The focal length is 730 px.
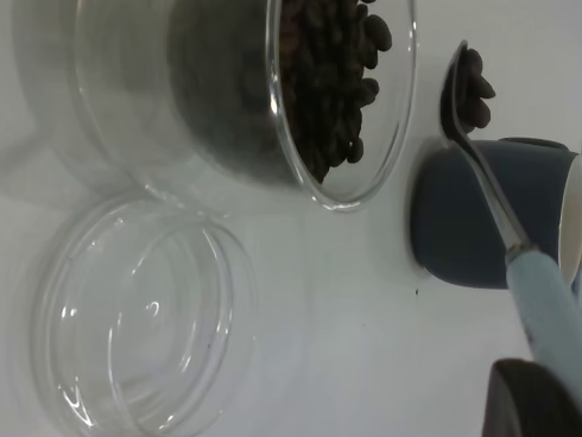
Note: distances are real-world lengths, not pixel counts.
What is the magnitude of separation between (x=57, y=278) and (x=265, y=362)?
0.130 meters

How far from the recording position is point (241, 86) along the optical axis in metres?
0.193

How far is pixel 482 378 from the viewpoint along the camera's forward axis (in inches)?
24.63

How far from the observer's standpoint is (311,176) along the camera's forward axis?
0.203 metres

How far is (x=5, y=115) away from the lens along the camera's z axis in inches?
8.15

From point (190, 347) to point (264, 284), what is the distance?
5.4 cm

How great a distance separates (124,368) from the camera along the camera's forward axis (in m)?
0.252

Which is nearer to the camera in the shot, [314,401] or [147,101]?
[147,101]

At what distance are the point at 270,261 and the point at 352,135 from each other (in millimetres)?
111

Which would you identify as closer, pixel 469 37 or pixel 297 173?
pixel 297 173

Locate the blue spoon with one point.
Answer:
(541, 291)

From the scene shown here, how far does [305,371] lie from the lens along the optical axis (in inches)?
14.22

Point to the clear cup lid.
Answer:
(139, 322)

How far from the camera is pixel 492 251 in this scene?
41.8 cm

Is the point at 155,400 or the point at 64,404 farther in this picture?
the point at 155,400

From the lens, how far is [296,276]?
13.63 inches

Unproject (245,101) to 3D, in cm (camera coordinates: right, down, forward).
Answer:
(-1.2, -3.1, 19.4)

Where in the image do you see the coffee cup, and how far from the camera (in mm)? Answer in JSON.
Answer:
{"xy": [482, 221], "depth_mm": 420}

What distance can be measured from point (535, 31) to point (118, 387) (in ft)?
1.830

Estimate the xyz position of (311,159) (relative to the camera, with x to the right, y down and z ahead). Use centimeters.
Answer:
(0.6, -1.8, 21.7)
